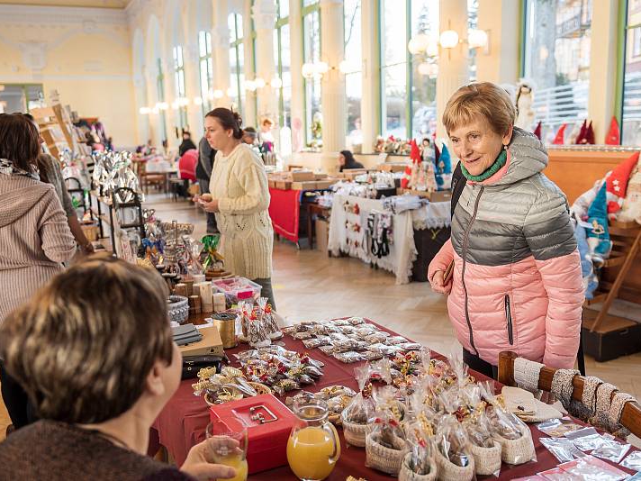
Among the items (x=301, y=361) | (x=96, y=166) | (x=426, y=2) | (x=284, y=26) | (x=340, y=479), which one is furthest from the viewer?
(x=284, y=26)

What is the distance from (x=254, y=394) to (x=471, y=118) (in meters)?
1.10

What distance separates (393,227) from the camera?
6758 millimetres

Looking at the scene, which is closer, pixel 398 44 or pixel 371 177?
pixel 371 177

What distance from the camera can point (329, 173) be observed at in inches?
477

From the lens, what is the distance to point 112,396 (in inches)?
35.2

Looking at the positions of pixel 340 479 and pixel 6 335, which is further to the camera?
pixel 340 479

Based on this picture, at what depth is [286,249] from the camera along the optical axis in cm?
874

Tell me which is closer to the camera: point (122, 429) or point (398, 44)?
point (122, 429)

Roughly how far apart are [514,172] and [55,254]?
187 centimetres

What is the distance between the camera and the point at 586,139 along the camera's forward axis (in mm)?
6888

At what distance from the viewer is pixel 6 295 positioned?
2692 mm

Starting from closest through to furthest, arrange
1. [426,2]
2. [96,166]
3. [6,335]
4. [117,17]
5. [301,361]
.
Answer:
[6,335]
[301,361]
[96,166]
[426,2]
[117,17]

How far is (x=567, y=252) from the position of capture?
6.57 feet

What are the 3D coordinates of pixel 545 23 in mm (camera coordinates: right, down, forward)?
(2754, -2655, 7809)

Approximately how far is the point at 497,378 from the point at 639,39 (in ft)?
18.8

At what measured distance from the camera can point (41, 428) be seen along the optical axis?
899 millimetres

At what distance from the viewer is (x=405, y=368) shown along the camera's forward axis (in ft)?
6.67

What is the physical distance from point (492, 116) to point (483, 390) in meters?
0.87

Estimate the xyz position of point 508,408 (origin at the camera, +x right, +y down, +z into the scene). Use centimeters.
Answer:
(52, 46, 176)

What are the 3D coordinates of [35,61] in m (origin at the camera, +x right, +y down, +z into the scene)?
(-11.38, -7.14, 25.23)

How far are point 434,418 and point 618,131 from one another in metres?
6.03

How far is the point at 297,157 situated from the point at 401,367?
12.6m
